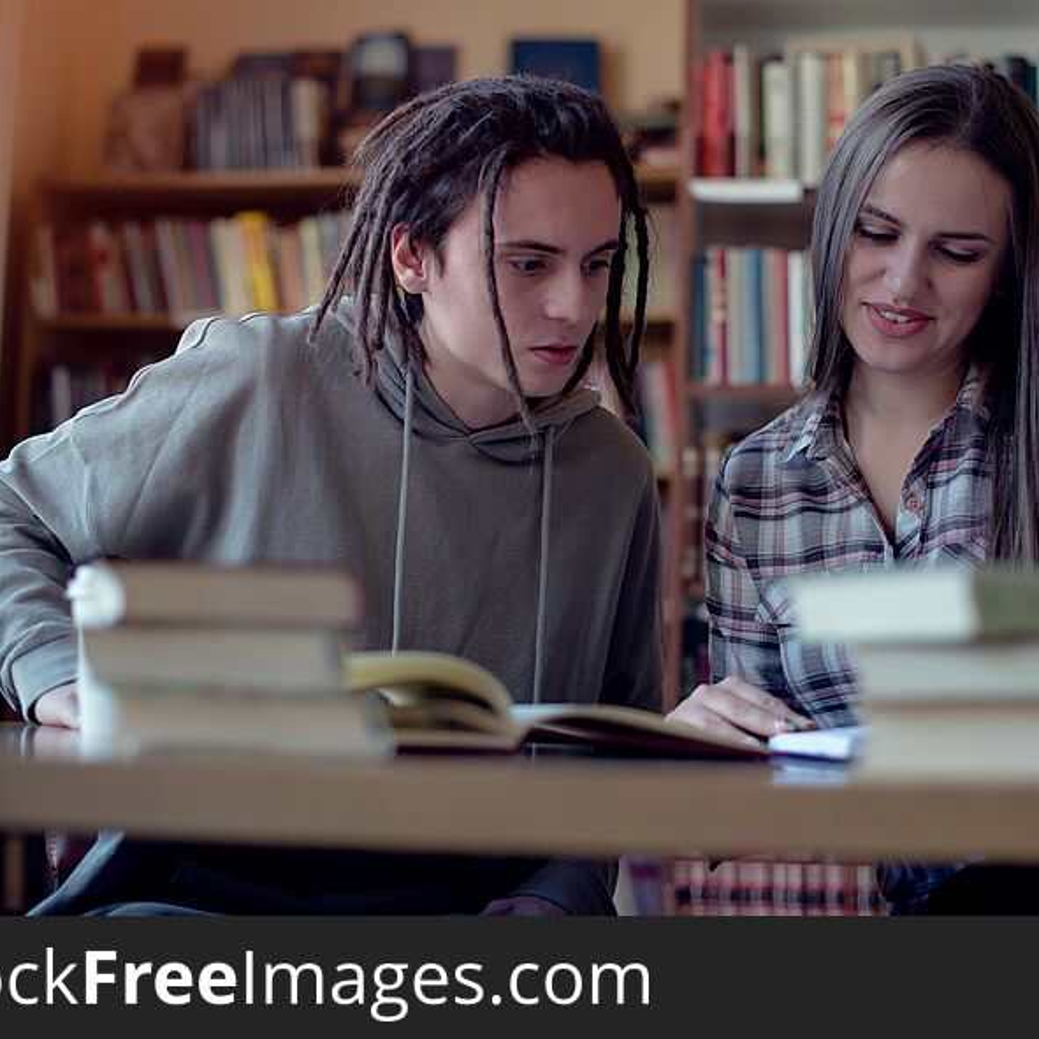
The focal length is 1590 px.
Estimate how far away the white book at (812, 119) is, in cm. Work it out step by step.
Edges: (810, 51), (813, 186)
Physical size ≈ 23.9 cm
Apparent size = √((813 − 810)² + (186 − 51)²) = 135 px
Depth = focal length × physical size / apparent size = 1590 × 23.9 / 135 = 281.5 cm
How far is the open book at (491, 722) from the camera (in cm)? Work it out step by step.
Edges: (393, 735), (760, 745)
Physical size ≈ 19.9 cm
Apparent size = √((760 − 393)² + (745 − 735)²) = 367 px
Depth = focal length × physical size / apparent size = 1590 × 19.9 / 367 = 86.2 cm
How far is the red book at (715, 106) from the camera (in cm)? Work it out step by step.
Edges: (715, 50), (714, 178)
Physical size ≈ 22.8 cm
Apparent size = √((715 − 714)² + (178 − 50)²) = 128 px
Depth = focal length × physical size / apparent size = 1590 × 22.8 / 128 = 283.2 cm
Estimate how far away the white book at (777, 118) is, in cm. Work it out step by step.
Edges: (777, 57), (780, 179)
Physical size ≈ 21.6 cm
Apparent size = √((780 − 777)² + (179 − 57)²) = 122 px
Depth = focal length × physical size / apparent size = 1590 × 21.6 / 122 = 281.5 cm
